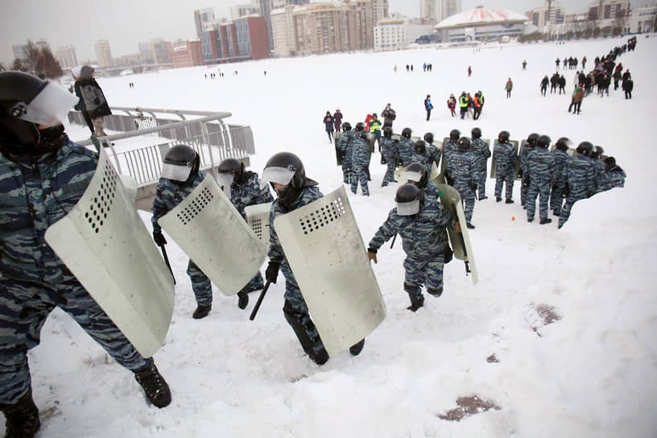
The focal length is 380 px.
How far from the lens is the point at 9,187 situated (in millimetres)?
1975

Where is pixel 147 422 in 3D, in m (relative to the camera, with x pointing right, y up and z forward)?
(-1.14, -1.28, 2.42)

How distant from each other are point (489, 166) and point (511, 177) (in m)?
3.88

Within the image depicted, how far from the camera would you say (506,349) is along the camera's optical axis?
284cm

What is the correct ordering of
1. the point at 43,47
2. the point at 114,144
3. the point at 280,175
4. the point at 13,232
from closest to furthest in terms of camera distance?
1. the point at 13,232
2. the point at 280,175
3. the point at 114,144
4. the point at 43,47

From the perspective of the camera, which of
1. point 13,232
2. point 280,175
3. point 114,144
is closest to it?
point 13,232

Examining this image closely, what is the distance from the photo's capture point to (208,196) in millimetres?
3506

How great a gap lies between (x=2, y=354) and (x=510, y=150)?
8.02 m

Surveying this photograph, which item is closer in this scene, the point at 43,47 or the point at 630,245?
the point at 630,245

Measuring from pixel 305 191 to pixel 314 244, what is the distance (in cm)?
51

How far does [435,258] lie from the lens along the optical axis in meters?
4.07

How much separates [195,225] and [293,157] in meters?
1.15

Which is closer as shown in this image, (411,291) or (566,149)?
(411,291)

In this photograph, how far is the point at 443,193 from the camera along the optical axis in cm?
400

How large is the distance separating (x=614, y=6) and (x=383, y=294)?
169ft

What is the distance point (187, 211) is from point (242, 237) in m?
0.60

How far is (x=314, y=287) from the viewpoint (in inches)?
104

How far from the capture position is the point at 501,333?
10.2ft

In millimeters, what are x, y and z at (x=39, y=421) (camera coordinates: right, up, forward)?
(-1792, -1253, 2381)

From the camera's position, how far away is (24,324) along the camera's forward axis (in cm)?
217

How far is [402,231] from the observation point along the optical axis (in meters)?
3.98

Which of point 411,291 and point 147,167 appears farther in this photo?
point 147,167

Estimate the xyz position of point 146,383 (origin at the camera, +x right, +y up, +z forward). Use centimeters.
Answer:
(-121, -109, 255)
